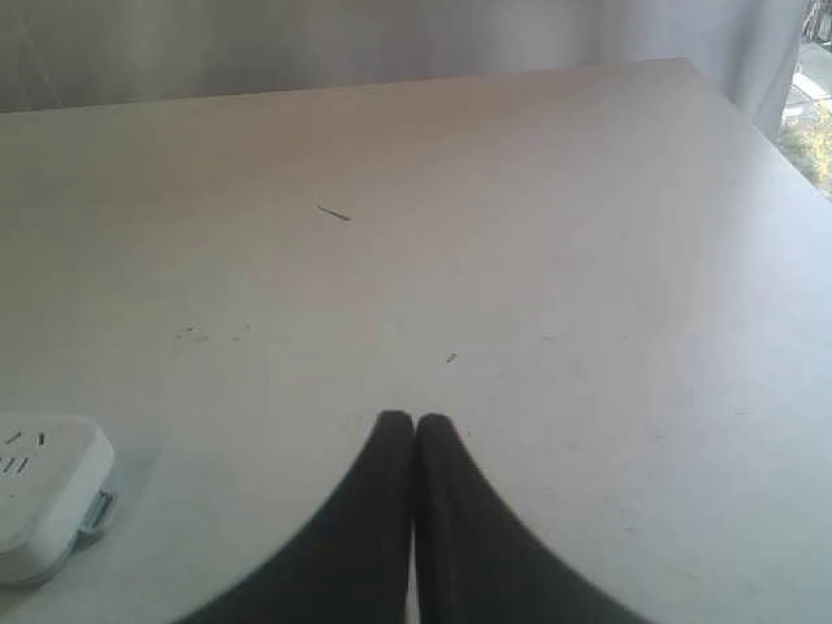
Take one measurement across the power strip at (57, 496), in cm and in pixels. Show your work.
Actual size ≈ 6.2 cm
Endpoints: (57, 414), (57, 568)
Size in the image = 568 − 414 = 154 px
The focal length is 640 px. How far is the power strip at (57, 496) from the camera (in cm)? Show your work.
Distance = focal length × actual size / size in the image = 640 × 6.2 / 154 = 25.8 cm
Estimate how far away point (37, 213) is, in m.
0.504
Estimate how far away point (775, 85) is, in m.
0.691
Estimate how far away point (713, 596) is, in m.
0.228
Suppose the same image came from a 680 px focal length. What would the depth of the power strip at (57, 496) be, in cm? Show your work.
Distance = focal length × actual size / size in the image = 680 × 6.2 / 154 = 27.4 cm
